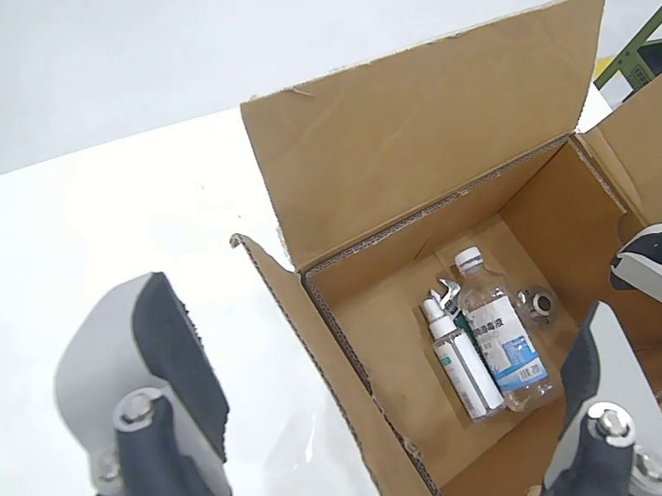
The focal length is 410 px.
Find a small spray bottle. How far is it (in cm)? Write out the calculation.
Location: (454, 349)
Endpoints: (425, 299), (491, 415)
Apparent size = √((491 − 425)² + (415 − 299)²) = 133 px
Actual size ≈ 13.9 cm
Distance from the camera = focal length × actual size / apparent size = 410 × 13.9 / 133 = 42.8 cm
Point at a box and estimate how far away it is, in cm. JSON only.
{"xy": [423, 152], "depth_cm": 29.4}
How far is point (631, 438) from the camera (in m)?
0.082
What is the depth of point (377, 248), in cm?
34.8
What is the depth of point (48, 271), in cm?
39.6
